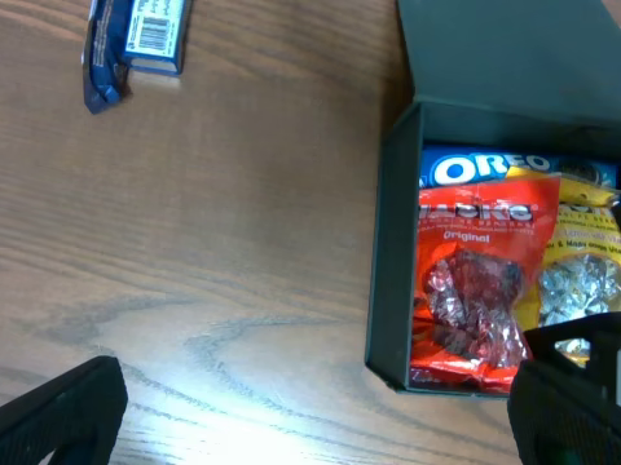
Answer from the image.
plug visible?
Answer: nope
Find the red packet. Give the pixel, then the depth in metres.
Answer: <474, 284>, 0.276 metres
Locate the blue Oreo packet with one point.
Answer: <492, 164>
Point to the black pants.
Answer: I'd need a view that shows the black pants, and this one doesn't.
